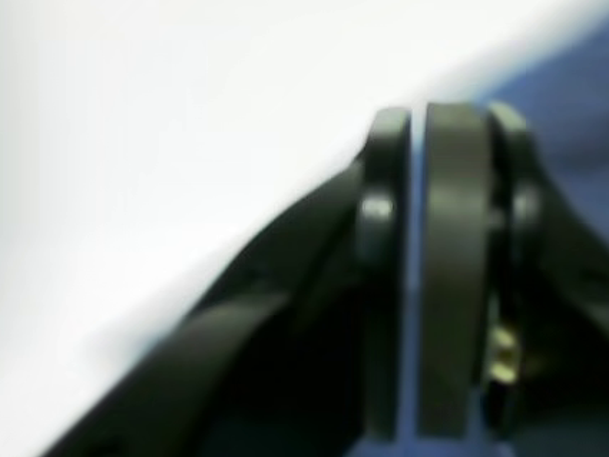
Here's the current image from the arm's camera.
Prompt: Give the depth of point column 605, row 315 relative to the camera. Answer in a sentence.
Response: The camera is separated from point column 605, row 315 by 0.076 m.

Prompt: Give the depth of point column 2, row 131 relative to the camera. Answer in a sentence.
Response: The camera is separated from point column 2, row 131 by 0.252 m.

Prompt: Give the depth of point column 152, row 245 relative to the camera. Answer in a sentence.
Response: The camera is separated from point column 152, row 245 by 0.219 m.

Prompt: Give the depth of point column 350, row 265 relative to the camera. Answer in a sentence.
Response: The camera is separated from point column 350, row 265 by 0.093 m.

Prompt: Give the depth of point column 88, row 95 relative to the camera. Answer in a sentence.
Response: The camera is separated from point column 88, row 95 by 0.245 m.

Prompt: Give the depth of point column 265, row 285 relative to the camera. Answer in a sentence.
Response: The camera is separated from point column 265, row 285 by 0.087 m.

